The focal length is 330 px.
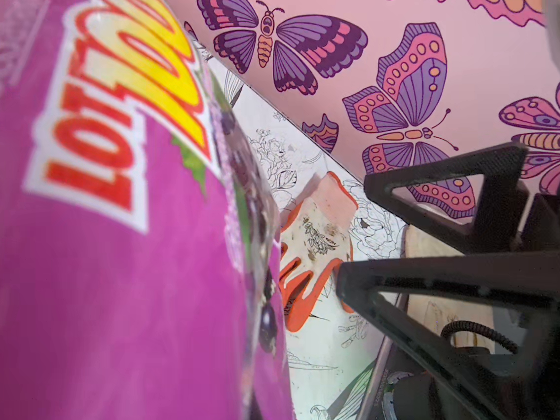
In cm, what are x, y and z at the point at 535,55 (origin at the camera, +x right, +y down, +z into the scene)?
(29.3, -17.2, 43.2)

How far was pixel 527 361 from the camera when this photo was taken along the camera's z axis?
12.2 centimetres

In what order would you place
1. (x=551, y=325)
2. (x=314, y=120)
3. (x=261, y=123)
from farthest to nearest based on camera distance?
1. (x=314, y=120)
2. (x=261, y=123)
3. (x=551, y=325)

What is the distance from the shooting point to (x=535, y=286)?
0.111 metres

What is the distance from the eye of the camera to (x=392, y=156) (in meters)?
0.593

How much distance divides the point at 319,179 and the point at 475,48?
250 millimetres

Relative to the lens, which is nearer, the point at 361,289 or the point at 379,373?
the point at 361,289

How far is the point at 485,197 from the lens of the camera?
209 mm

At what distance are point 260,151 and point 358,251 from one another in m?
0.198

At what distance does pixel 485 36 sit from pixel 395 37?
0.102 m

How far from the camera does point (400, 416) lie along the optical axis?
394 mm

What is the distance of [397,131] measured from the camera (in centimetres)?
56.2

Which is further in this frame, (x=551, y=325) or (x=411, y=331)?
(x=411, y=331)

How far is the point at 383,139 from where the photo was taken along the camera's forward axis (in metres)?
0.583

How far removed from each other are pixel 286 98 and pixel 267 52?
0.086 m

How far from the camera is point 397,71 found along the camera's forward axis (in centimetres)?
50.9

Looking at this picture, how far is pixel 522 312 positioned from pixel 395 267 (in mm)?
35

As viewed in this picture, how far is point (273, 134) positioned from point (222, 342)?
508 millimetres

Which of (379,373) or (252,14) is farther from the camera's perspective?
(252,14)

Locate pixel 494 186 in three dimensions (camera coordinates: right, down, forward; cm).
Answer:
(11.5, -1.3, 20.5)

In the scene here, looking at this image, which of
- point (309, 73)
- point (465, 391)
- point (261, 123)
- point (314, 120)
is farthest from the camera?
point (314, 120)

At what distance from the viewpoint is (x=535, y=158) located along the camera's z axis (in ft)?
1.640

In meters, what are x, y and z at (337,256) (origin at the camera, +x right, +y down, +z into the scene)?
(0.070, 0.055, 0.454)
